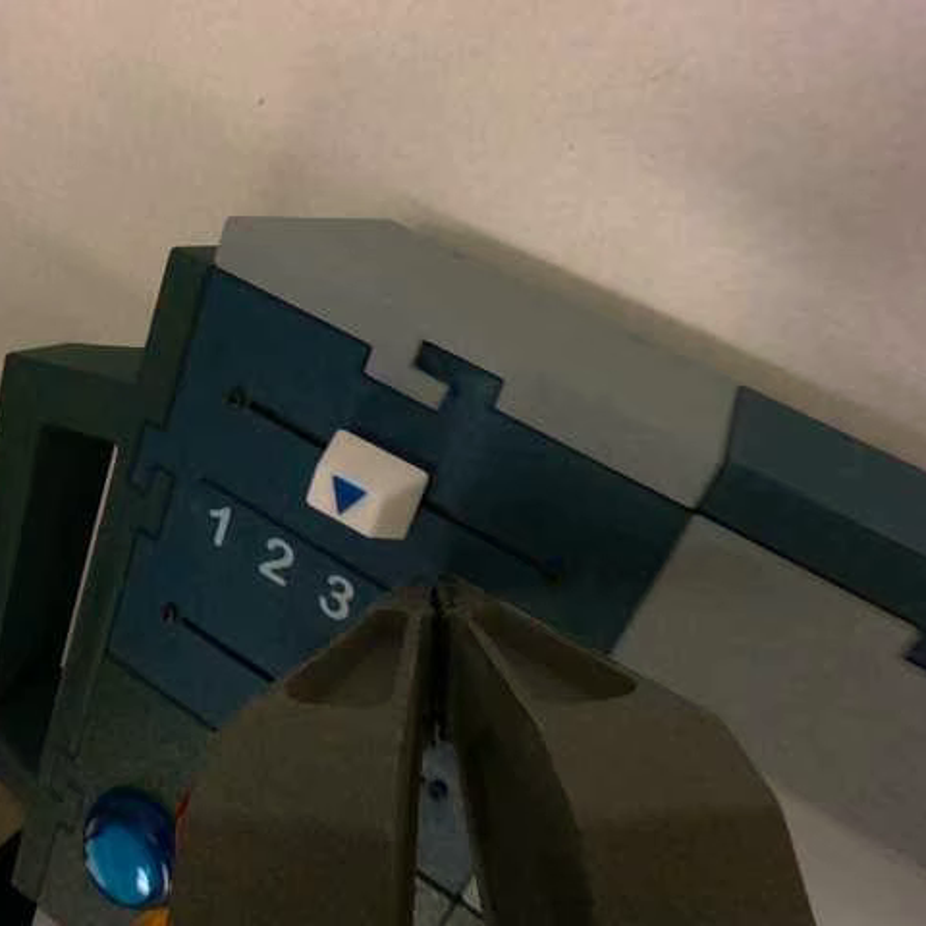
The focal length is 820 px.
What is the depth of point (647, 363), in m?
0.164
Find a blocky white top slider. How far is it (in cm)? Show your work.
Location: (367, 487)
Endpoints: (316, 463), (415, 514)
Span in the image = sqrt((415 - 316)^2 + (514 - 463)^2) = 111 px
True span: about 2.0 cm
Distance from the camera = focal length * true span / span in the image = 820 * 2.0 / 111 = 14.8 cm
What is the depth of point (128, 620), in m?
0.193
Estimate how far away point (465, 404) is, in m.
0.144
